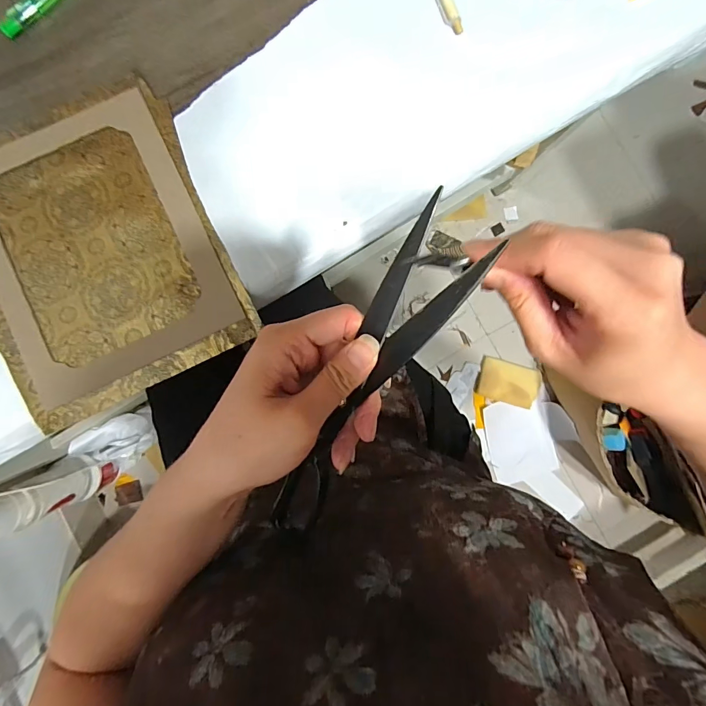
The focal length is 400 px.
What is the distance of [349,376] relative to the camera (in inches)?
8.52

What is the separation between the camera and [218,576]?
266 millimetres

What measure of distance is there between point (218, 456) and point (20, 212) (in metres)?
0.34

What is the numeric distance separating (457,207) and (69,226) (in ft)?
2.93

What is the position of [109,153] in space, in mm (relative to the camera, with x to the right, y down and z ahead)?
(-233, -192, 359)

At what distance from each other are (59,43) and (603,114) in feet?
4.07

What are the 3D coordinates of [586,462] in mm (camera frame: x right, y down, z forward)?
(608, 272, 1097)

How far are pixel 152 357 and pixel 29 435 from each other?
15.8cm

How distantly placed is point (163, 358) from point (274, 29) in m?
0.34

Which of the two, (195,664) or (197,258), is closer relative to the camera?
(195,664)

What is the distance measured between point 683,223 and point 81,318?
1.43 meters

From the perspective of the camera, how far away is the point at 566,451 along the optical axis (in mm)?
1115

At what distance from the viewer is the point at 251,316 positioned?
37.5 centimetres

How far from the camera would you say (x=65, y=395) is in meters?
0.37

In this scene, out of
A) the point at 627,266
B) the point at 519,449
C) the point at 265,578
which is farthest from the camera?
the point at 519,449

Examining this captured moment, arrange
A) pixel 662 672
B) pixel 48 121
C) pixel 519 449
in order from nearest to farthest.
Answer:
pixel 662 672 → pixel 48 121 → pixel 519 449

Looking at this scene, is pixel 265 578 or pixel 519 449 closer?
pixel 265 578

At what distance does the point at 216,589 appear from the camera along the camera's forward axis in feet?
0.85

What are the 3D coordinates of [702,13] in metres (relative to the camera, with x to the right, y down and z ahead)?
(0.385, -0.376, 0.406)

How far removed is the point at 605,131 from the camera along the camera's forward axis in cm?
105.1

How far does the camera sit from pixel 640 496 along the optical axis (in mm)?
949

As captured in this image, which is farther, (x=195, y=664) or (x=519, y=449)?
(x=519, y=449)

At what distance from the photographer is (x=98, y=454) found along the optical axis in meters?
0.98
